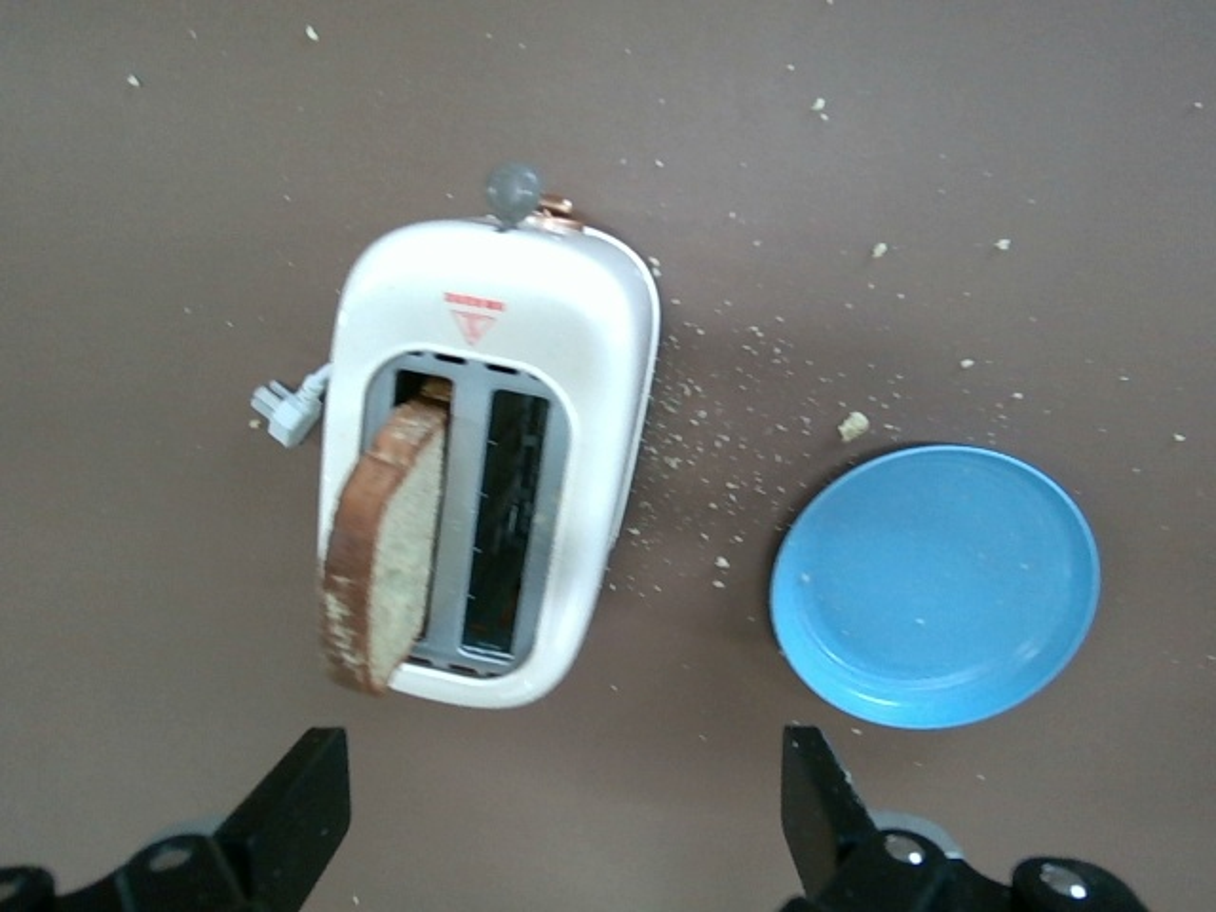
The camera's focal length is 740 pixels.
- Is the blue plate near (935,586) narrow enough for the fingers, given they open to 30 cm?
= yes
- In terms of the image's left and right, which way does the white toaster go to reach the blue plate near (935,586)?
= right
- Is the white toaster a place that the blue plate near (935,586) reaches by moving closer to the camera or farther from the camera?
= closer
- Is the white toaster down or up from the blue plate near (935,586) as it appears in the image?
= up
